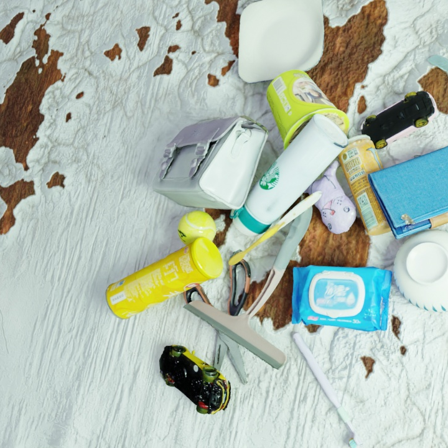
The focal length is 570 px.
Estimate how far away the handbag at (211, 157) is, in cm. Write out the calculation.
Opposite edges: (160, 163), (258, 163)
Physical span across the line of sight ≈ 16.2 cm
Span in pixels = 258 - 160 = 98 px
Depth = focal length × physical span / span in pixels = 570 × 16.2 / 98 = 94.2 cm
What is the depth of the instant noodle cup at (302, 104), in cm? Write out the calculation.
Opposite edges: (271, 81), (347, 132)
Physical span across the line of sight ≈ 14.9 cm
Span in pixels = √((347 - 271)² + (132 - 81)²) = 92 px
Depth = focal length × physical span / span in pixels = 570 × 14.9 / 92 = 92.3 cm
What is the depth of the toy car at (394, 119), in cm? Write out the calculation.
Opposite edges: (363, 134), (431, 95)
Physical span across the line of sight ≈ 12.1 cm
Span in pixels = √((431 - 363)² + (134 - 95)²) = 78 px
Depth = focal length × physical span / span in pixels = 570 × 12.1 / 78 = 88.4 cm
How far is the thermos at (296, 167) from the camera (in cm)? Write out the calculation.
Opposite edges: (335, 123), (243, 233)
Physical span across the line of sight ≈ 22.2 cm
Span in pixels = √((335 - 243)² + (233 - 123)²) = 143 px
Depth = focal length × physical span / span in pixels = 570 × 22.2 / 143 = 88.5 cm
